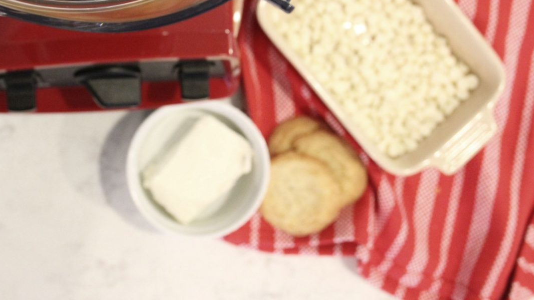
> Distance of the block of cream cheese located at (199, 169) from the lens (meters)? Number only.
0.513
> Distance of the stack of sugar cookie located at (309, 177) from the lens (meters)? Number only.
0.536
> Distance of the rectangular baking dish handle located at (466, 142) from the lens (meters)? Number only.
0.539
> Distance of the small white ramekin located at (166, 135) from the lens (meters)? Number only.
0.539
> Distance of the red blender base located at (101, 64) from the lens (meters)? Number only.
0.459
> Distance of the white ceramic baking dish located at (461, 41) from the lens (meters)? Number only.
0.551
